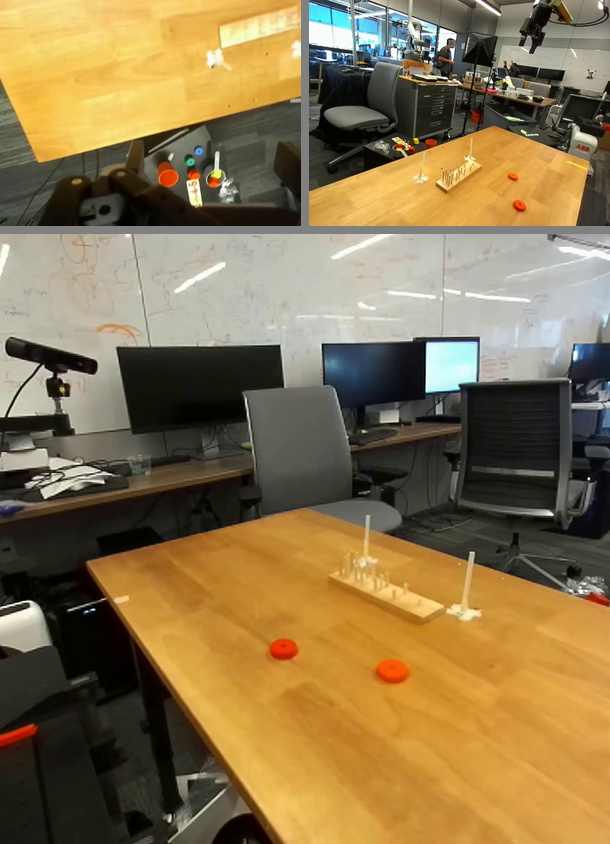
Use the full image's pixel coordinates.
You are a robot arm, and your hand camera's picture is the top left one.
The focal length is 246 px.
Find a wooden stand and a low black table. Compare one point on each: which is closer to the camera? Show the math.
Wooden stand: pixel (260, 27), depth ≈ 64.5 cm
Low black table: pixel (181, 146), depth ≈ 101.4 cm
Compare the depths: 64.5 < 101.4
Answer: wooden stand
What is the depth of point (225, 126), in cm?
155.2
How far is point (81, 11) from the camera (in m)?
0.553
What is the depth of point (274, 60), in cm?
69.1
